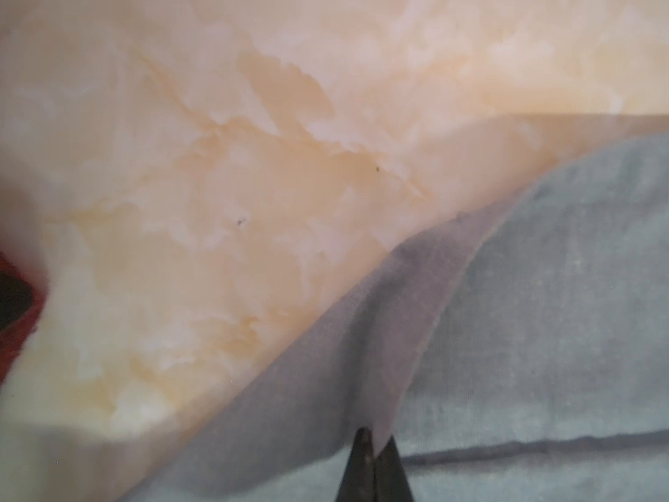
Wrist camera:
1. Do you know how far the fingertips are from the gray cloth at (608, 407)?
7.6 centimeters
